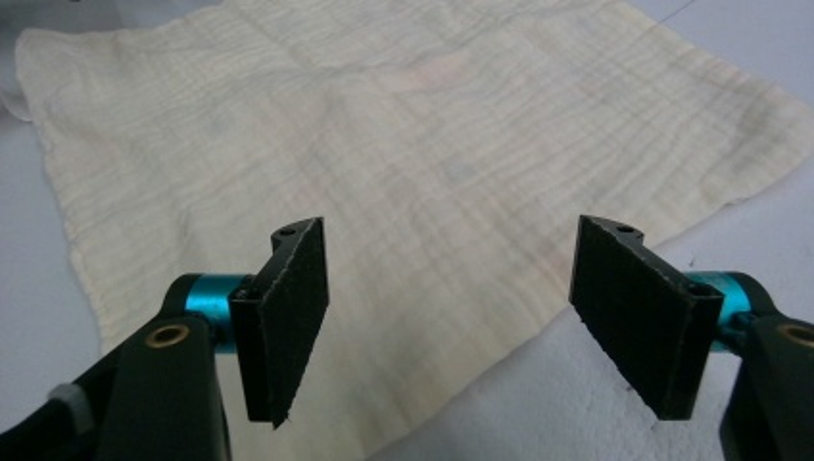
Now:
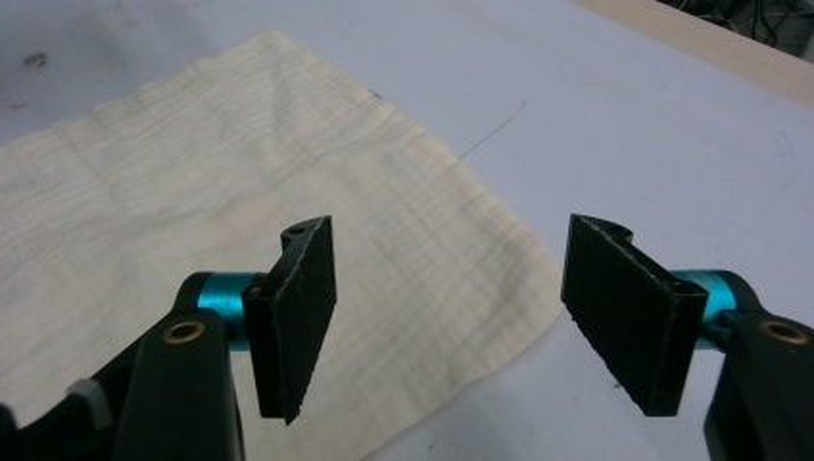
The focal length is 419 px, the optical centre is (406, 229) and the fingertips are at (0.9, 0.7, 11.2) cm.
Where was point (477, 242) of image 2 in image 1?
[697, 90]
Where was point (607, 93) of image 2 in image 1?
out of view
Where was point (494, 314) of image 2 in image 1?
[740, 144]
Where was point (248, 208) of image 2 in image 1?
[439, 61]
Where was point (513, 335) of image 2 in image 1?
[768, 163]
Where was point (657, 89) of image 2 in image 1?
out of view
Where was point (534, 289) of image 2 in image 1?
[791, 119]
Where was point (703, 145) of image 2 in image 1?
out of view
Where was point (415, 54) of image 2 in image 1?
out of view
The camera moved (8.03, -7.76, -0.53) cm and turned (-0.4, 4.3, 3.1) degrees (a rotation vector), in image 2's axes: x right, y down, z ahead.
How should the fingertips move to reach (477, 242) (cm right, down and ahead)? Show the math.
Match in image 1: (697, 90)
Lens distortion: small
Without the rotation = (697, 90) rotated by (0.4, -4.3, -3.1) degrees = (646, 79)
Shift in x = 646 − 477 = 169 px
Pixels from centre = 646 − 406 = 240 px
Depth = (focal length × move right − pixels from centre × move ahead) ÷ shift = (419 × 8.03 − 240 × (-0.53)) ÷ 169 = (3364.57 − (-127.2)) ÷ 169 = 3491.77 ÷ 169 = 20.7 cm
Right of the camera = (x − centre x) × depth ÷ focal length = (477 − 406) × 20.7 ÷ 419 = 3.5 cm
Down from the camera = (y − centre y) × depth ÷ focal length = (242 − 229) × 20.7 ÷ 419 = 0.6 cm
From the fingertips = (right, down, depth) − fingertips = (3.5, 0.6, 20.7) − (0.9, 0.7, 11.2) = (2.6, -0.1, 9.5) cm
Between the fingers? no
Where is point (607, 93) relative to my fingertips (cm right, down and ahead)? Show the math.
Match in image 1: out of view, so can't triangulate
Depth by eye ≈ 25.4 cm
Right of the camera ≈ 12.3 cm
Down from the camera ≈ -8.4 cm
From the fingertips = (right, down, depth) − fingertips = (12.3, -8.4, 25.4) − (0.9, 0.7, 11.2) = (11.4, -9.1, 14.2) cm
Between the fingers? no
